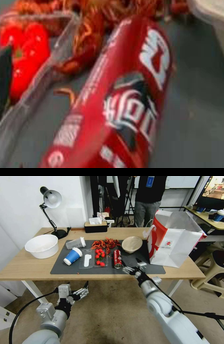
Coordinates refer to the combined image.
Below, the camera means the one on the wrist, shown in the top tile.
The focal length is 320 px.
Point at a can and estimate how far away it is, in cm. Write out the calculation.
Position in the image: (107, 140)
Opposite edges: (59, 128), (151, 150)
Apparent size = √((151 − 59)² + (150 − 128)²) = 95 px
True size ≈ 5.5 cm
Depth = focal length × true size / apparent size = 320 × 5.5 / 95 = 18.5 cm
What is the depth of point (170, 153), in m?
0.227
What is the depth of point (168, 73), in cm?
25.0
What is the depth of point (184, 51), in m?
0.325
